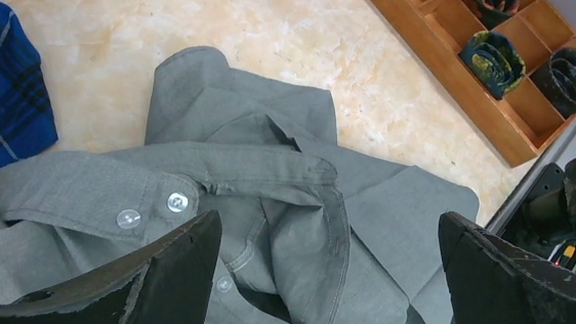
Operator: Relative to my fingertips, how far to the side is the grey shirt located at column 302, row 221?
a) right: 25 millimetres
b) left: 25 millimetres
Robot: b) left: 25 millimetres
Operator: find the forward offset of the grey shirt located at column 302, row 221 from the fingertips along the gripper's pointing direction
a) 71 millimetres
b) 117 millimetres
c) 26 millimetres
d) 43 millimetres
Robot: b) 117 millimetres
